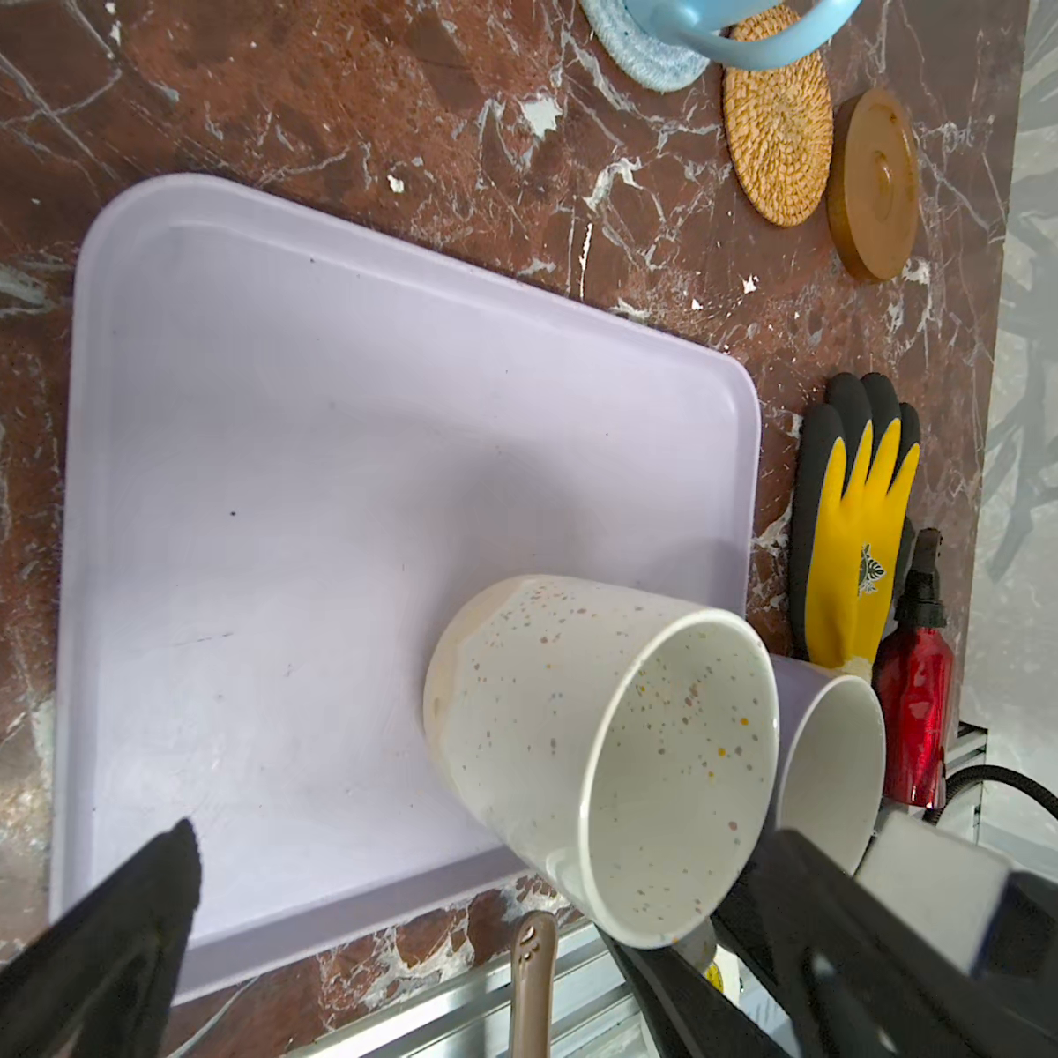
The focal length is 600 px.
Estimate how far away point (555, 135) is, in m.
0.247
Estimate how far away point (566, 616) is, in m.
0.186
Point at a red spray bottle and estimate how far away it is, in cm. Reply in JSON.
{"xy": [917, 715], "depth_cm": 42.1}
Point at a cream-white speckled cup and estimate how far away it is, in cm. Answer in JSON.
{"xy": [595, 733], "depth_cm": 15.3}
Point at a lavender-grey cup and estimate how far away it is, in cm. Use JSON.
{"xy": [824, 761], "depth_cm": 27.2}
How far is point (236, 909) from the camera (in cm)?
19.2
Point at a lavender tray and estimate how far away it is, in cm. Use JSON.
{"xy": [319, 459], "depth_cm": 19.8}
